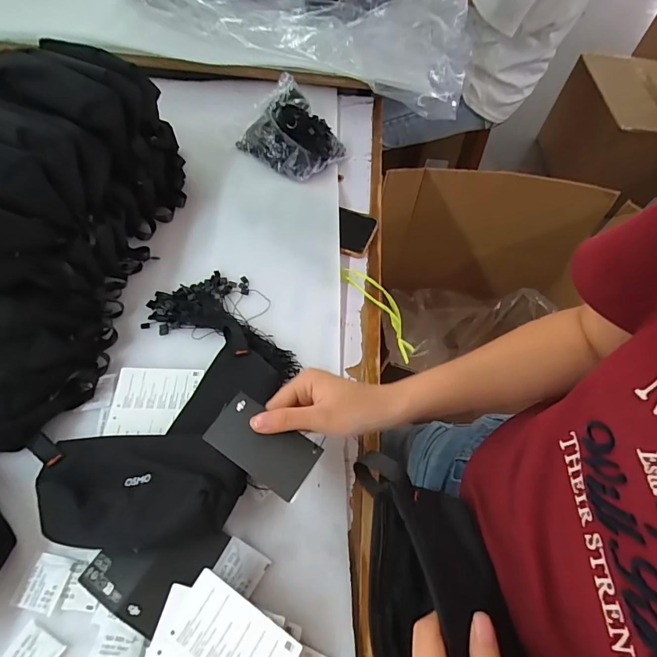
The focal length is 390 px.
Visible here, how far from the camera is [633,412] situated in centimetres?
21.4

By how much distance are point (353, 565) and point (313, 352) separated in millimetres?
221

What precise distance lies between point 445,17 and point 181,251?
606 millimetres

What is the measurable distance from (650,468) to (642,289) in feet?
0.392

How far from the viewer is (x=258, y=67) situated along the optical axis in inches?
27.59

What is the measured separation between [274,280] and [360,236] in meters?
0.170

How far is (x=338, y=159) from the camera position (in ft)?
2.117

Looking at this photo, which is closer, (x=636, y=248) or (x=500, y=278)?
(x=636, y=248)

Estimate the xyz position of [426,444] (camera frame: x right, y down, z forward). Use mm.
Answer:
(118, 139, 466)

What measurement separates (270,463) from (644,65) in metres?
2.521

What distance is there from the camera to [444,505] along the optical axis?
308 mm

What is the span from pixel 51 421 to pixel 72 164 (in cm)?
28.0

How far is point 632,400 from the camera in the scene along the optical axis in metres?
0.216

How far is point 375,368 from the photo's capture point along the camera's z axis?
1.513ft

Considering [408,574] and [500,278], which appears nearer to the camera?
[408,574]

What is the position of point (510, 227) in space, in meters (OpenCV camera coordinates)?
(0.498, -0.276, 1.059)

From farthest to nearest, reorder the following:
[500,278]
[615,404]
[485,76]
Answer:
[500,278] > [485,76] > [615,404]

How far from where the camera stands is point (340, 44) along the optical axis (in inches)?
26.46

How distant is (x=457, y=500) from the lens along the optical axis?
31.8 cm

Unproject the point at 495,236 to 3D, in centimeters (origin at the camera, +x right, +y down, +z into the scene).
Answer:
(46.9, -25.8, 108.5)

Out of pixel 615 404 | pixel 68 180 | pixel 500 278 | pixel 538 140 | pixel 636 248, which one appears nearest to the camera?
pixel 615 404

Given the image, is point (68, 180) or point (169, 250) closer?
point (68, 180)

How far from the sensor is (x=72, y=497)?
0.328m
